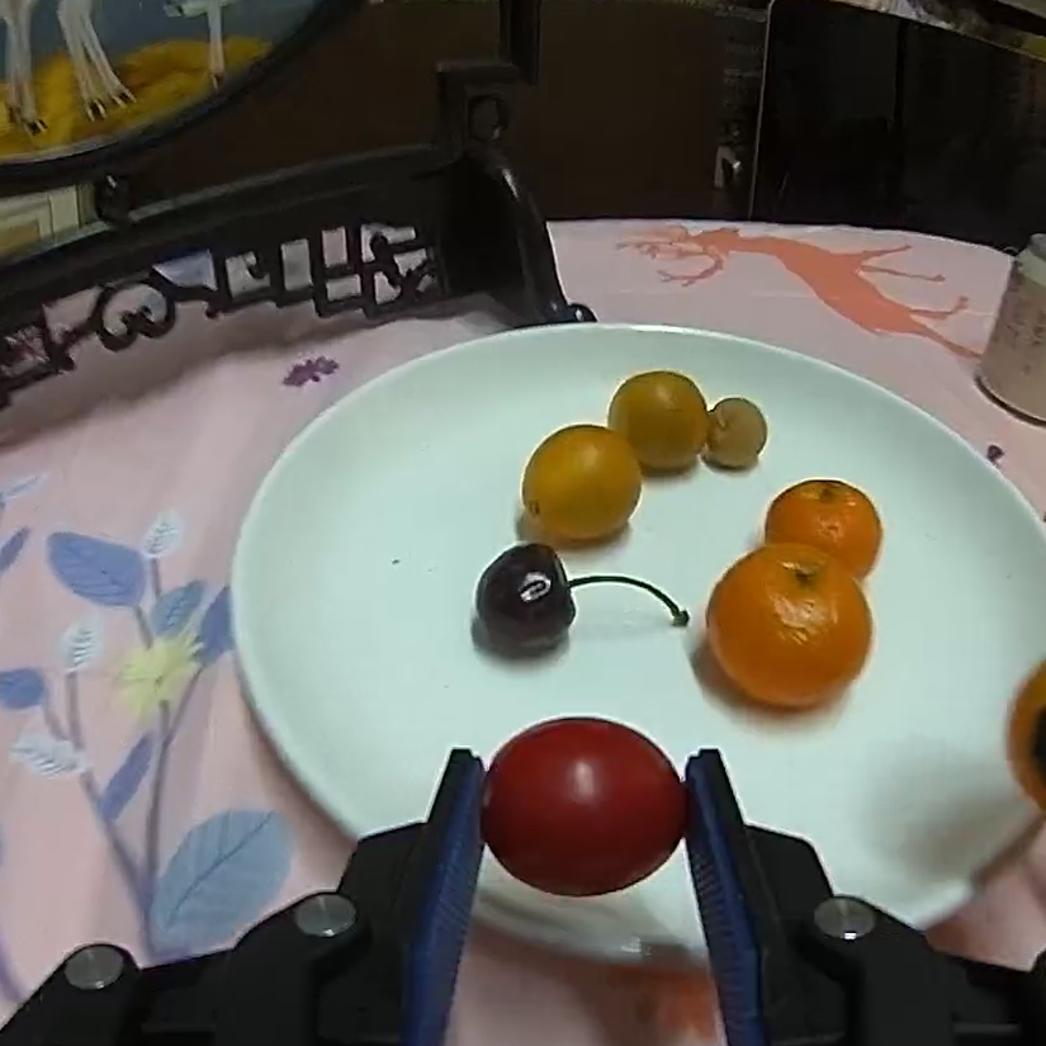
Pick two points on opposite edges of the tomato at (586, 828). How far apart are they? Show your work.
Physical size ≈ 2.8 cm
Edges: (586, 716), (586, 897)
Size in pixels = 897 - 716 = 181 px
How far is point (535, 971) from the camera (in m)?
0.156
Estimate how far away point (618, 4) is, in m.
0.814
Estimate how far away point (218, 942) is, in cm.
14.7
